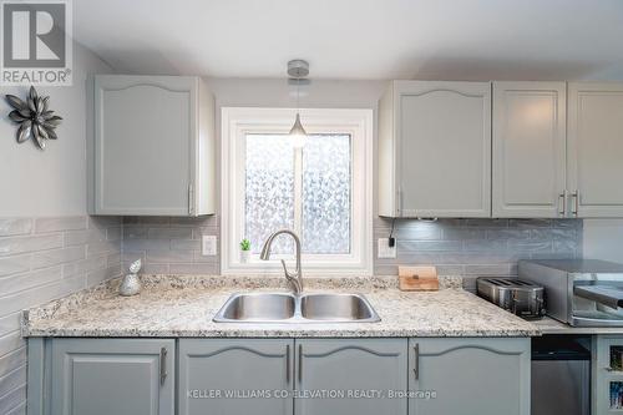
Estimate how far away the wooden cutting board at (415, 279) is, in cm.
192.1
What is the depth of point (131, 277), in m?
1.763
